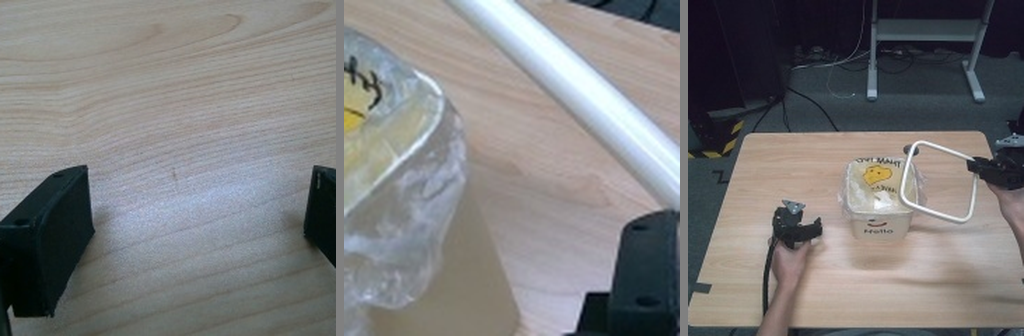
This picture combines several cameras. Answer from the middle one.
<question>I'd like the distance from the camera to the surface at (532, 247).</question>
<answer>Its depth is about 35.1cm.</answer>
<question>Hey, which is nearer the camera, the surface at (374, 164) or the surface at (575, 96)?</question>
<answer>Should be the surface at (575, 96).</answer>
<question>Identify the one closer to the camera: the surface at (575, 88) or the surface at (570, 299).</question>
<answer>The surface at (575, 88) sits closer.</answer>
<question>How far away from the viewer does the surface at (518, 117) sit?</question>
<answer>Roughly 43.4cm from the viewpoint.</answer>
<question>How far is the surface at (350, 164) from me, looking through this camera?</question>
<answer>About 20.4cm.</answer>
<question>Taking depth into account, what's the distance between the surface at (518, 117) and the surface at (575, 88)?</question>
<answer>That's roughly 32.2cm.</answer>
